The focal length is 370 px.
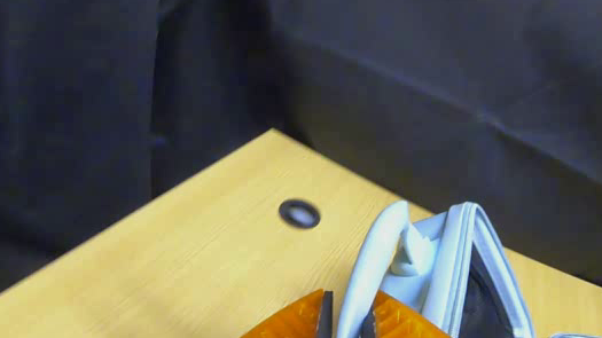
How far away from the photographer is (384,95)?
439mm

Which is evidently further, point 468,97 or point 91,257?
point 468,97

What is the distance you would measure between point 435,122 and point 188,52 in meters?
0.395

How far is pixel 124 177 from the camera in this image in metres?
0.624

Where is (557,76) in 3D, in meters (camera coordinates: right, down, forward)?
(0.289, -0.116, 0.324)

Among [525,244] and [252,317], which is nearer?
[252,317]

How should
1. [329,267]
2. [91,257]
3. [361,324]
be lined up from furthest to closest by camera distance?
1. [329,267]
2. [91,257]
3. [361,324]

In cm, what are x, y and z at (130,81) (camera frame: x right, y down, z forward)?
(-27.8, -14.8, 52.1)

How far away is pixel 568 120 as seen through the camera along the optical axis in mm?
340

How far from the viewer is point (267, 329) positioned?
115 millimetres

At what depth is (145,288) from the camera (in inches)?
11.52

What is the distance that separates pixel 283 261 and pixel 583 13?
0.452m

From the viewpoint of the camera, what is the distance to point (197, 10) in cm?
49.1

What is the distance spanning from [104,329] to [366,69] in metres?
0.430

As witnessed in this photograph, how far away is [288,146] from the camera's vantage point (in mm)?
531

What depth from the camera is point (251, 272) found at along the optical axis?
342 mm

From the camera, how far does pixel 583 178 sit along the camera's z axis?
0.360 metres

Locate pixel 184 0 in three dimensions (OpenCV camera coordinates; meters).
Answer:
(-0.188, -0.281, 0.478)

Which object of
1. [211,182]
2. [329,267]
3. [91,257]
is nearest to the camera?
[91,257]

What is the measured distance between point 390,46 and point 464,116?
134 mm

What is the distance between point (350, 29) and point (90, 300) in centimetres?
44.0

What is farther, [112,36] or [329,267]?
[112,36]

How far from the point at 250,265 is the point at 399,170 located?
0.253 m
